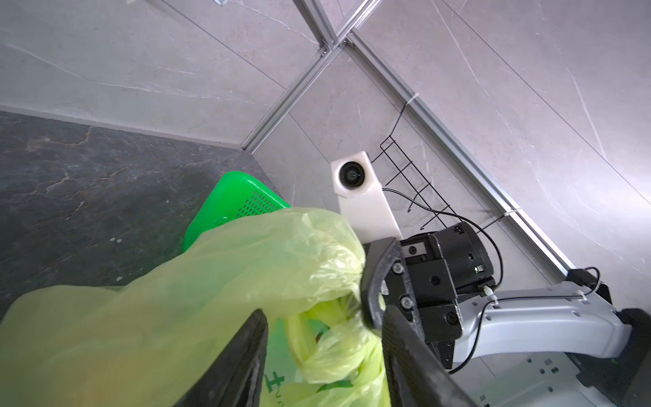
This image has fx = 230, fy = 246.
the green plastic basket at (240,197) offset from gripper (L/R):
Left by 17 centimeters
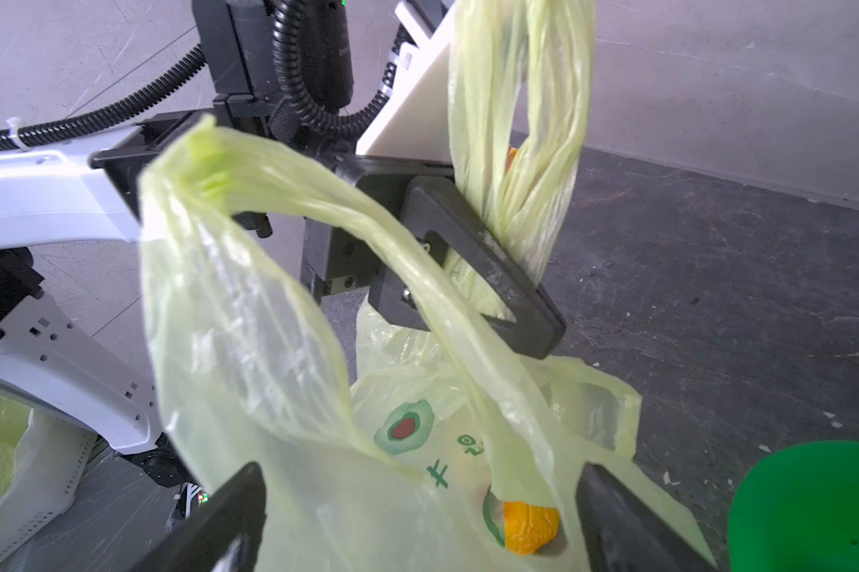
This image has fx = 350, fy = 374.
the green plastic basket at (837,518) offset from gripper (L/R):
Right by 24 centimeters
